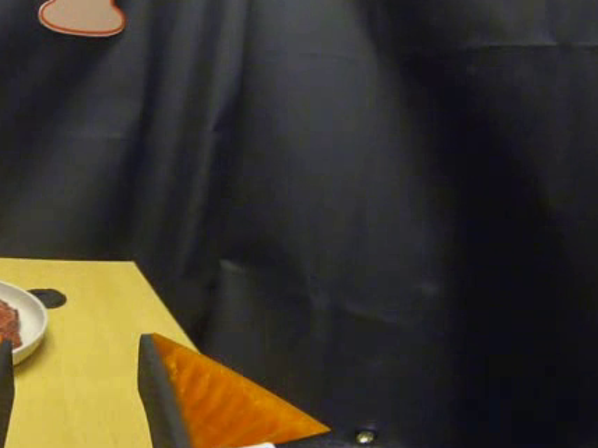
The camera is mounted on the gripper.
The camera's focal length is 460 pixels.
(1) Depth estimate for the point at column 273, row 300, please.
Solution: Around 71.3 cm.
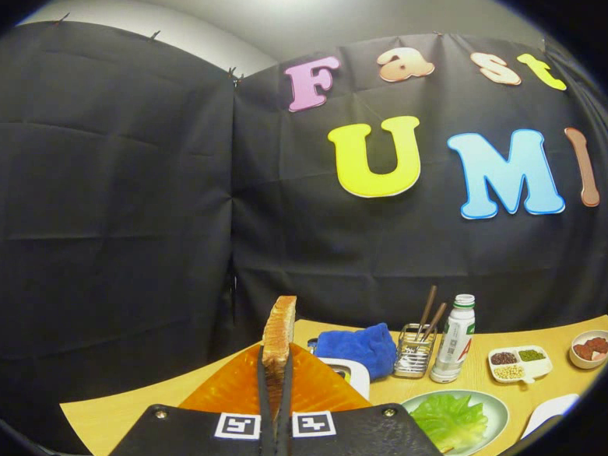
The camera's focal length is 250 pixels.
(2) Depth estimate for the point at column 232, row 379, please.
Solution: Around 9.0 cm.
